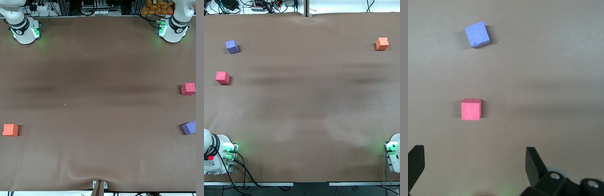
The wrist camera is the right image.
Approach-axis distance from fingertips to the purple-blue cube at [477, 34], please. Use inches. The purple-blue cube at [477, 34]: 14.7in.
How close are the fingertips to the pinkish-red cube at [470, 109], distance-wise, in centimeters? 40.0cm from the fingertips.
